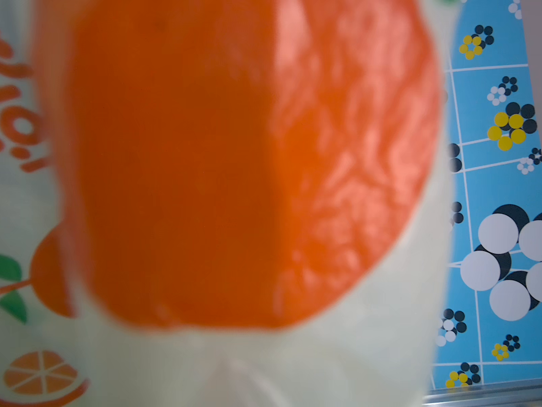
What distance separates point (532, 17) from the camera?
20.1 inches
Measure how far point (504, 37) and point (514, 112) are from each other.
6.9 inches
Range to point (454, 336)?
21.7 inches
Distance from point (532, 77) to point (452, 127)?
8.6 inches
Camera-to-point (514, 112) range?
20.6 inches
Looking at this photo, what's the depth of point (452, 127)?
21.1 inches
